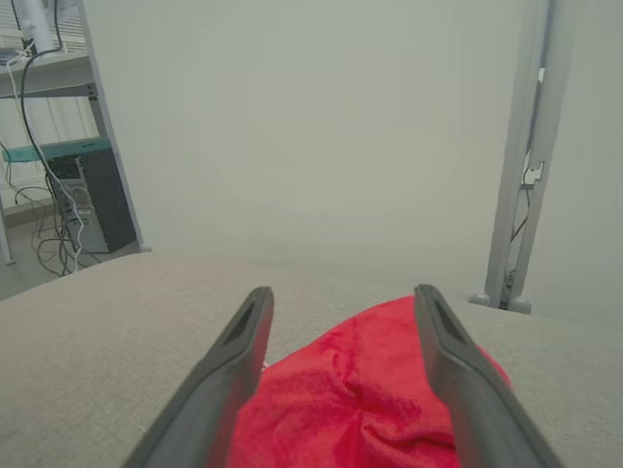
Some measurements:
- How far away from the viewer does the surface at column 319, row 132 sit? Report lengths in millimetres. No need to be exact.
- 709 mm
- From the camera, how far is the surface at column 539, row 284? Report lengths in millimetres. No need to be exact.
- 625 mm
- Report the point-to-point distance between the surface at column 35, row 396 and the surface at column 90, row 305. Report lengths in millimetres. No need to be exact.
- 161 mm
